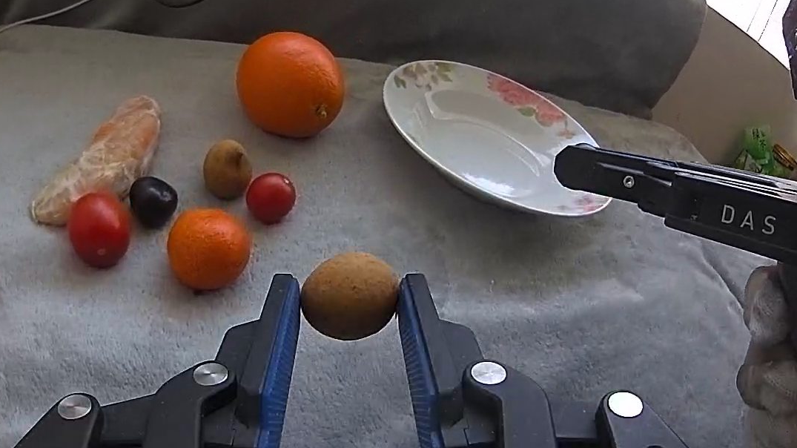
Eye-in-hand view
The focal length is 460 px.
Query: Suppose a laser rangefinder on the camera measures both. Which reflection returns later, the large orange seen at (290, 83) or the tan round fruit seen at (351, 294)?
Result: the large orange
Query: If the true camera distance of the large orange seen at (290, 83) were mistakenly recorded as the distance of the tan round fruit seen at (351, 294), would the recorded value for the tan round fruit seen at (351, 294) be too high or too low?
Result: too high
